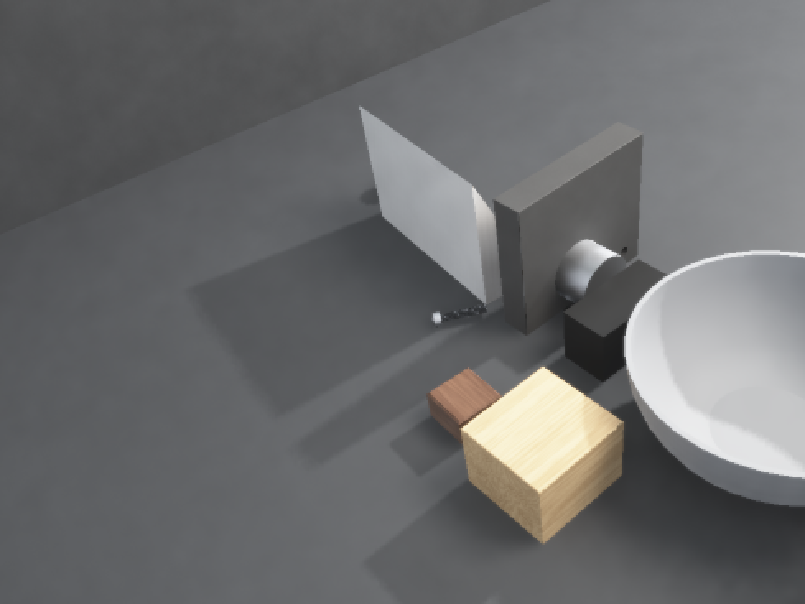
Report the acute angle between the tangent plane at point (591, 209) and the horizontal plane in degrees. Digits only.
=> 90
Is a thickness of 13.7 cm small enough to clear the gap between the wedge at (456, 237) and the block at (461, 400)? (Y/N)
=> N
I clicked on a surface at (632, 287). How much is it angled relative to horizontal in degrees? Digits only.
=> 0
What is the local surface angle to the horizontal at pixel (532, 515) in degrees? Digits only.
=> 90
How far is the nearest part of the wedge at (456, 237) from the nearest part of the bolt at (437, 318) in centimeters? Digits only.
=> 0.6
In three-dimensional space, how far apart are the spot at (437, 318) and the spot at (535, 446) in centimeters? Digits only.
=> 15.5
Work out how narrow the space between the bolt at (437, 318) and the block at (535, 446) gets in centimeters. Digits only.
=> 9.7
